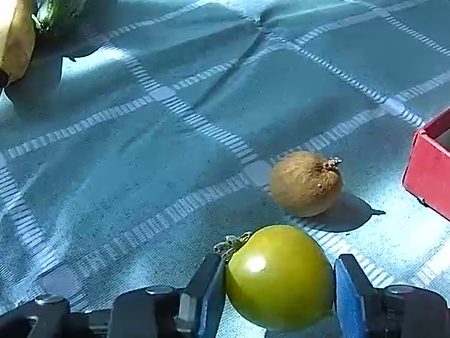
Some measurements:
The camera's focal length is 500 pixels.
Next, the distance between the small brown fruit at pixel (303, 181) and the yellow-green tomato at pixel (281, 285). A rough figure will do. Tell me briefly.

Roughly 0.08 meters in a straight line.

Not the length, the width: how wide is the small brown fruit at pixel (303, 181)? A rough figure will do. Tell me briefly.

Approximately 0.03 meters.

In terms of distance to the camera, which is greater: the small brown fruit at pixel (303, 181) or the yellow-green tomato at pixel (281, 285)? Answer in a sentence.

The more distant is the small brown fruit.

